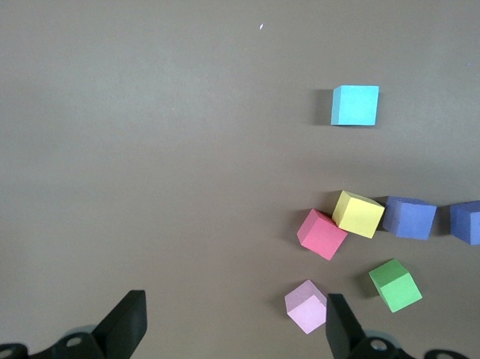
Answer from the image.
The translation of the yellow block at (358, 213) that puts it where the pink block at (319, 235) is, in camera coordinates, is 7 centimeters to the left, 4 centimeters down and 1 centimeter forward.
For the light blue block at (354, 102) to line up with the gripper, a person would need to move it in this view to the left.
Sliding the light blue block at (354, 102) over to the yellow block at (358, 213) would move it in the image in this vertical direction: down.
